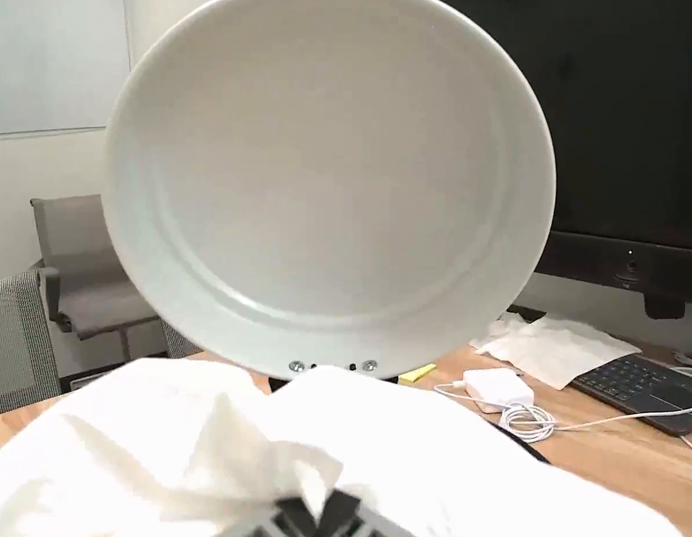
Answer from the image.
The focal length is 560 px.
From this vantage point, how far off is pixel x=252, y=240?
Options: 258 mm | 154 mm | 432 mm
258 mm
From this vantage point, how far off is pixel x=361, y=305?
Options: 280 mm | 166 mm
280 mm
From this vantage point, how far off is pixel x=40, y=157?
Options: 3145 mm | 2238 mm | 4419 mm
2238 mm
